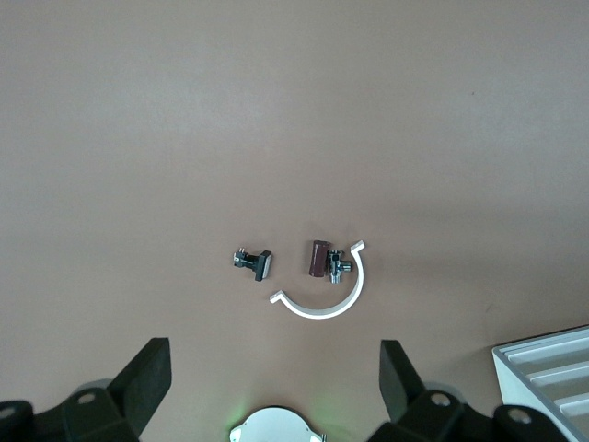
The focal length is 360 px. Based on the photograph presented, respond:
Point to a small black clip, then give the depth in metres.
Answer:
[253,262], 0.639 metres

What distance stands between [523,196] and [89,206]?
0.773 meters

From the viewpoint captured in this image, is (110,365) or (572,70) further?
(110,365)

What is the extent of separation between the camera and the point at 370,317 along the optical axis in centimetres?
67.2

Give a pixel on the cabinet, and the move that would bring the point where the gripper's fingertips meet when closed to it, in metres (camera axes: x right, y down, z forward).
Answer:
(552, 368), offset (0.438, 0.179, 0.428)

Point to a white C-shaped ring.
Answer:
(343, 307)

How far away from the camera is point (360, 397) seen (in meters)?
0.709

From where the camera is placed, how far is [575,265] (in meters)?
0.633

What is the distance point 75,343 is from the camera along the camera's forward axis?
713 mm

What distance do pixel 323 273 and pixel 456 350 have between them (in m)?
0.303

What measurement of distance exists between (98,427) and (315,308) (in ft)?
1.951

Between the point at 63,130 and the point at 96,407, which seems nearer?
the point at 96,407

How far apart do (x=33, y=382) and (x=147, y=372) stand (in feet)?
2.713

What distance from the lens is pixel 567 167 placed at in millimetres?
598

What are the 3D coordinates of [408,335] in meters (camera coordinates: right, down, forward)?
(0.211, 0.210, 0.676)

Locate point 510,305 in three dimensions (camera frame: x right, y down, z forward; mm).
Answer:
(394, 148, 654)

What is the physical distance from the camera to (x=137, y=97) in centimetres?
60.6

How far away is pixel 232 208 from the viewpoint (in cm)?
64.0

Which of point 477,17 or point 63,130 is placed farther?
point 63,130

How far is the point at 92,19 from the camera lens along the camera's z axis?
583 millimetres
